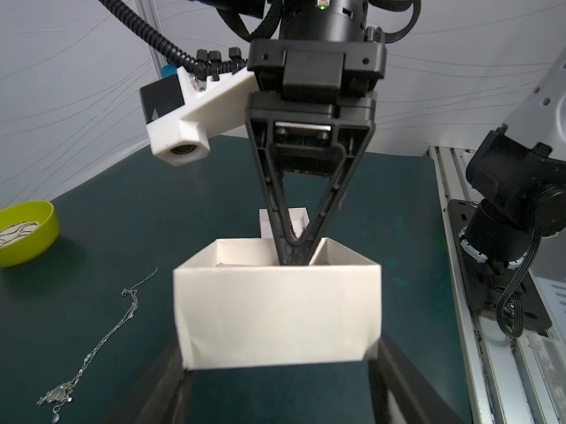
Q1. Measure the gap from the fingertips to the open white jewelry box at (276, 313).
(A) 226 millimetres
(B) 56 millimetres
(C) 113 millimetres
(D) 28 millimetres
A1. D

